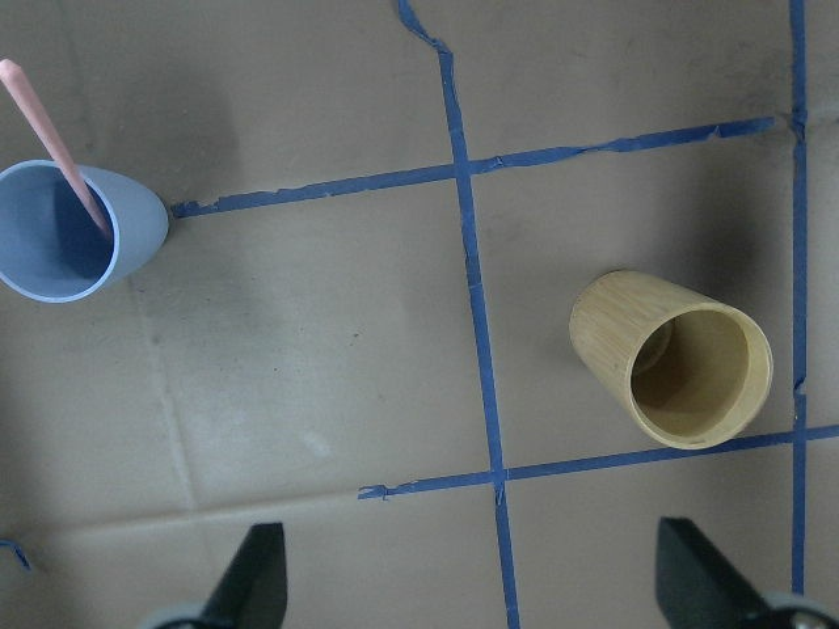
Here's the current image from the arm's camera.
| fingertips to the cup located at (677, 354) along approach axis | 27 cm. |
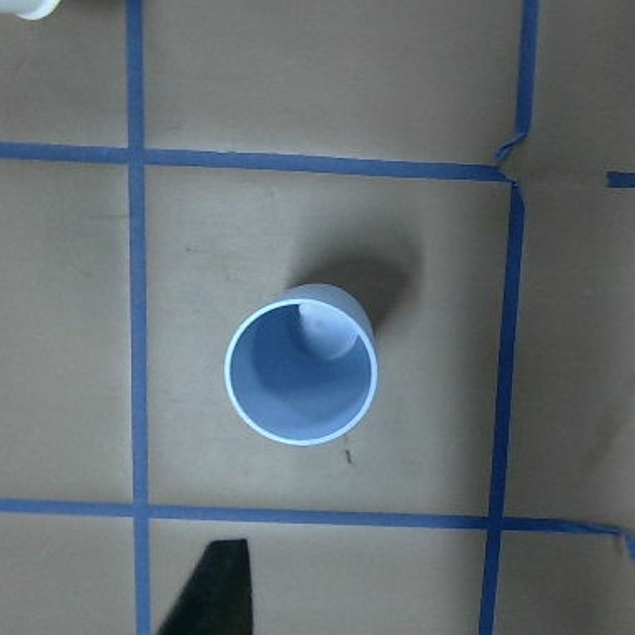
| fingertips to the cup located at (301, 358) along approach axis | 34 cm. |
